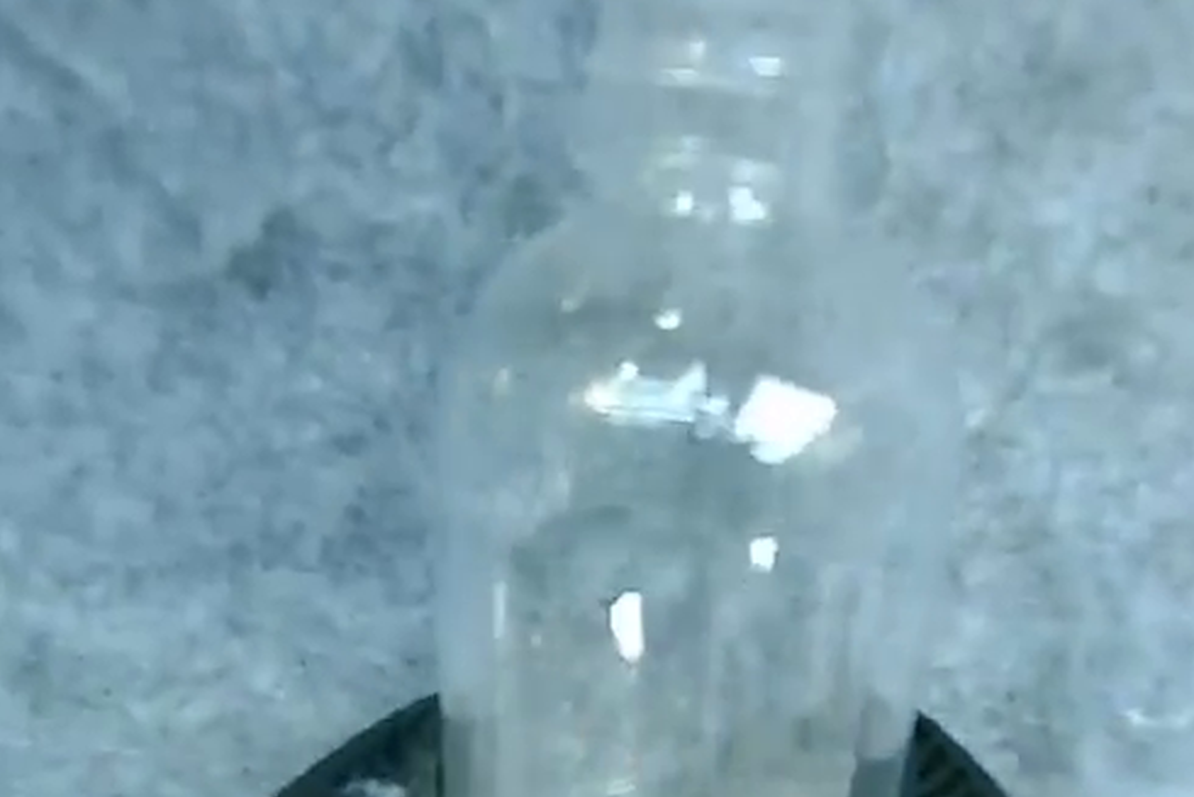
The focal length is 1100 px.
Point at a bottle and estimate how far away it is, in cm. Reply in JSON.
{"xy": [705, 425], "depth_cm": 10.3}
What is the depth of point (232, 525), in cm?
11.6
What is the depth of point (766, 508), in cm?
10.6
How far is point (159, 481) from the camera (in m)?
0.114
